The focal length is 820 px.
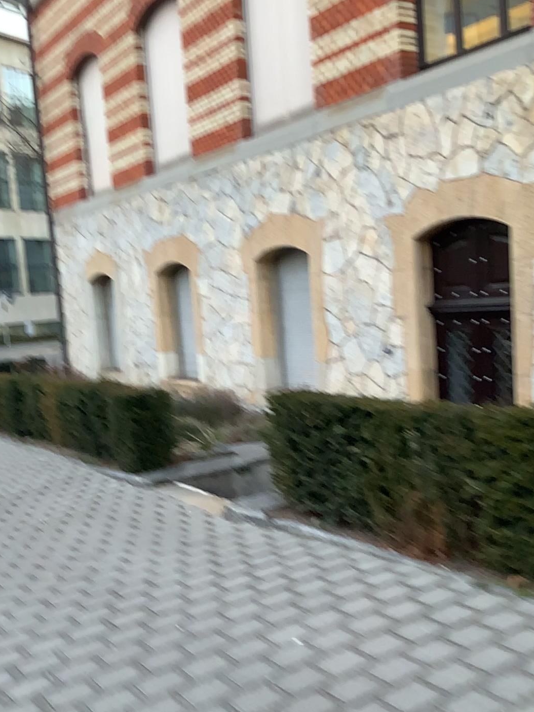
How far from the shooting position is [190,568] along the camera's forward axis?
4.61 metres

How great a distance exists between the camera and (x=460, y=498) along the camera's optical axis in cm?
411

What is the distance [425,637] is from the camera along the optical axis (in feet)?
10.7

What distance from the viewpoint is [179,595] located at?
4.19m

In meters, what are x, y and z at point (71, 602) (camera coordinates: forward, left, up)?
(4.42, 1.06, -1.34)

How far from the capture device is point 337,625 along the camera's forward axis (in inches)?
138

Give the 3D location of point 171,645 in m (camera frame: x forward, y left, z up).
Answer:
(3.54, 0.42, -1.26)

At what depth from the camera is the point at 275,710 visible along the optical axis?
283 cm

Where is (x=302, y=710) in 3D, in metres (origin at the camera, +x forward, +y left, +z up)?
(2.80, -0.12, -1.23)

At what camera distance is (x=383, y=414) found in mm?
4599

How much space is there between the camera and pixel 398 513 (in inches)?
177

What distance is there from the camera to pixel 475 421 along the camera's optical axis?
3.99 m
